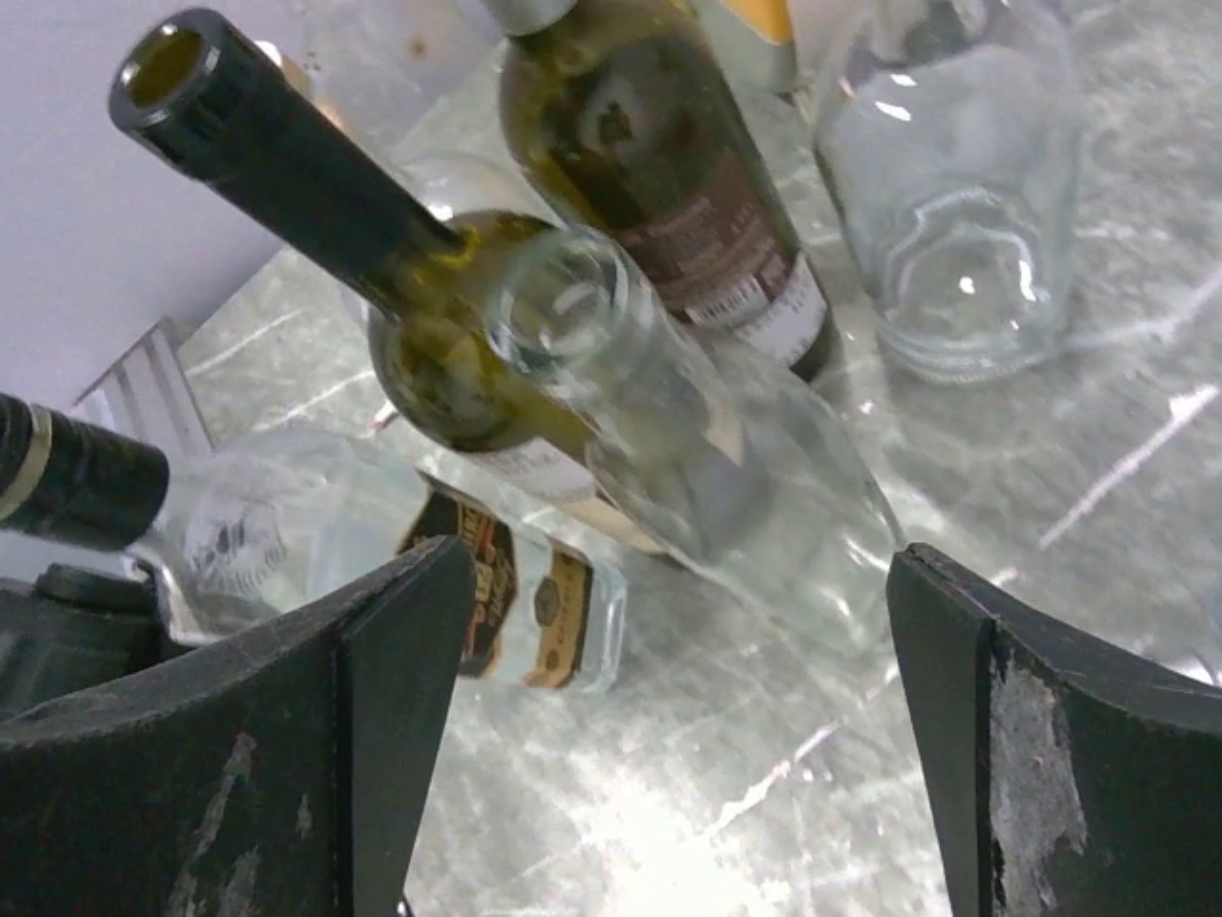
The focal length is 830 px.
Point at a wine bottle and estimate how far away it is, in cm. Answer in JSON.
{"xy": [621, 115], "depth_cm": 24.7}
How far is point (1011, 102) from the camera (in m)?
0.256
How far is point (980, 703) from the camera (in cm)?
9.7
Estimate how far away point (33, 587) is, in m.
0.366
